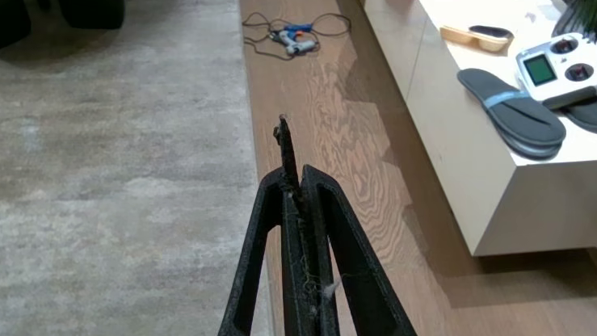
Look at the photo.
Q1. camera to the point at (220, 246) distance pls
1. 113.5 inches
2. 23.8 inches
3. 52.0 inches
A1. 3

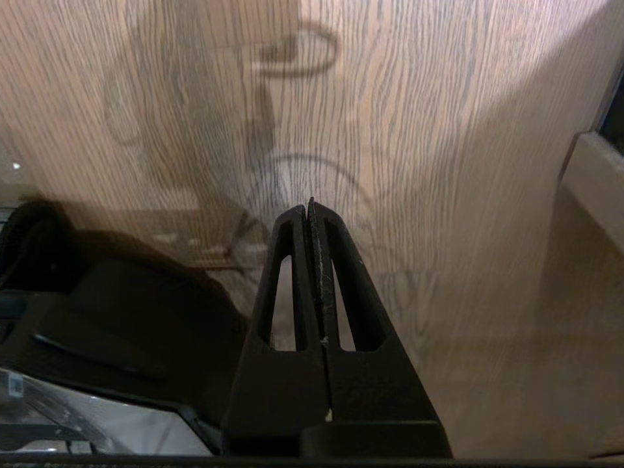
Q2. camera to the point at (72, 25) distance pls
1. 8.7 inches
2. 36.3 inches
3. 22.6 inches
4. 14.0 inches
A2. 4

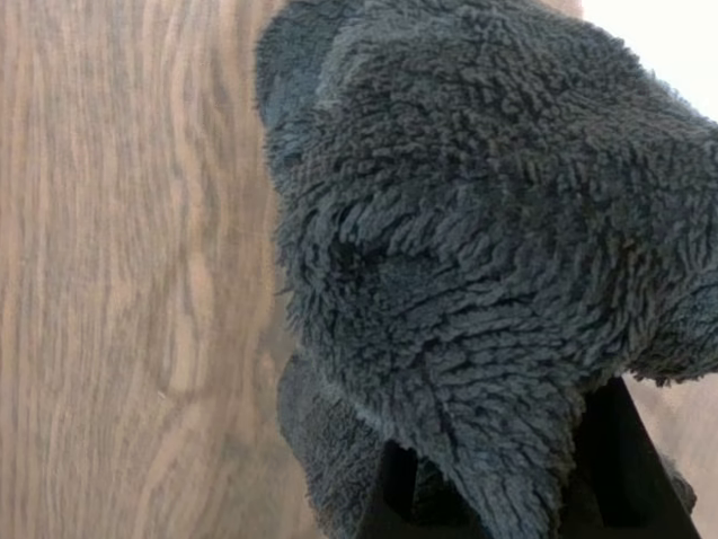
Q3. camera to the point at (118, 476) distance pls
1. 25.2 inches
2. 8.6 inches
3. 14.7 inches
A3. 3

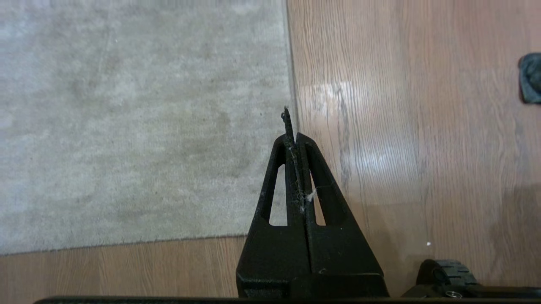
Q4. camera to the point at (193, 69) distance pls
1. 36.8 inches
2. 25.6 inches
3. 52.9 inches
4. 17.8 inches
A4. 2

